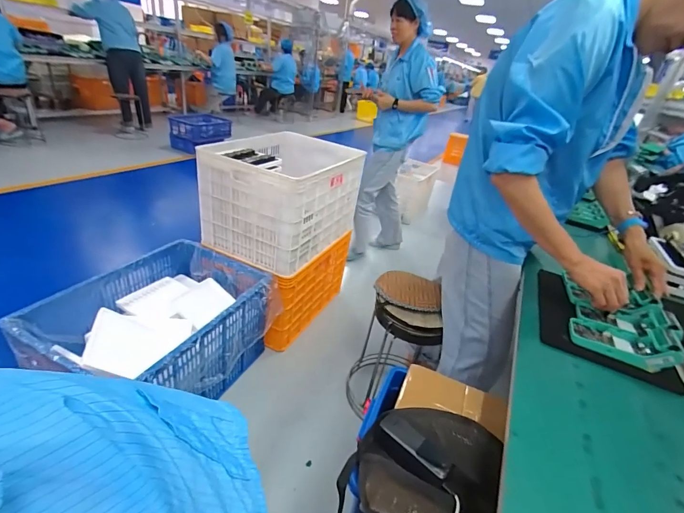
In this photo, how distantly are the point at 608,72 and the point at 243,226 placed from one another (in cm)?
113.3

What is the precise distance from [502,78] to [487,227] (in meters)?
0.354

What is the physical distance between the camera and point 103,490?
15.5cm

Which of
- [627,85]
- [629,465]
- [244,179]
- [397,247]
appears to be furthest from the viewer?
[397,247]

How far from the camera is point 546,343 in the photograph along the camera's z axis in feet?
2.334

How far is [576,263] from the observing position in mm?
788

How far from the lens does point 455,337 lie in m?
1.087

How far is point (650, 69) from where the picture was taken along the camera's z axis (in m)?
0.872

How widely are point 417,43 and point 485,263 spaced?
1.519 m

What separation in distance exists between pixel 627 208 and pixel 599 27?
458 mm

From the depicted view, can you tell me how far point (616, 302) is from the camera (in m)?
0.759

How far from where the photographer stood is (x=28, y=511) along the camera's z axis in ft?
0.445

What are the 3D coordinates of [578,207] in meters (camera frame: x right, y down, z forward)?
(0.971, -0.200, 1.460)

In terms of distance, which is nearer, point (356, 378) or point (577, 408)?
point (577, 408)

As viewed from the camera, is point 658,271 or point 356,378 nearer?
point 658,271

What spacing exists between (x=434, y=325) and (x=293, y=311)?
25.50 inches

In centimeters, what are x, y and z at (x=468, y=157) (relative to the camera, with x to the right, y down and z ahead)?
(34.6, -27.3, 97.9)

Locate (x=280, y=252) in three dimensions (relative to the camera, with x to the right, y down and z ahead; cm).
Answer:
(-23.7, -1.2, 133.2)

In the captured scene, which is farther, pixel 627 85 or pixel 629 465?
pixel 627 85

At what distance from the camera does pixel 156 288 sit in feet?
4.450

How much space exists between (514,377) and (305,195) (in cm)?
89.2

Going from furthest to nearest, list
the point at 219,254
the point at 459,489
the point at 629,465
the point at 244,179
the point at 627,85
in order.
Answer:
the point at 219,254 > the point at 244,179 > the point at 627,85 > the point at 459,489 > the point at 629,465

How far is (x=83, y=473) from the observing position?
15.1 cm
